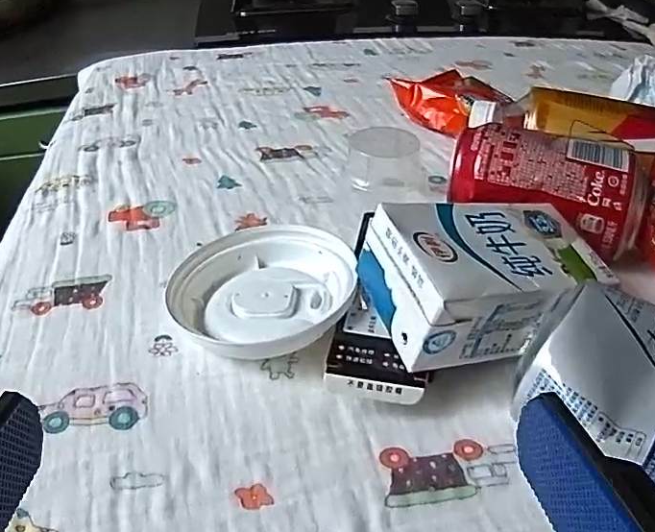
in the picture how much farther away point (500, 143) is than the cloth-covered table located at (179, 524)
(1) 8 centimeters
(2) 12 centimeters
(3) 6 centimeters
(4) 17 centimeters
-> 2
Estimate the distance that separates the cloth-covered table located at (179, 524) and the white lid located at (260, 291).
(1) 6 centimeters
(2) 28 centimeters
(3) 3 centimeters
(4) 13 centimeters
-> 4
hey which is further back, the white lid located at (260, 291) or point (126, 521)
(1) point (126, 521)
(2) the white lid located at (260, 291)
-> 2
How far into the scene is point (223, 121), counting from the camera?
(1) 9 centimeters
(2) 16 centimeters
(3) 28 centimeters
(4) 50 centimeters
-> 4
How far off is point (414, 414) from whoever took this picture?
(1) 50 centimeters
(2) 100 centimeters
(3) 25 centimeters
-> 3
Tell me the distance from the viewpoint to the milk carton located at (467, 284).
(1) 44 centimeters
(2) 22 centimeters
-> 2
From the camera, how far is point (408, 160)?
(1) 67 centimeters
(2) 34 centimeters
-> 2
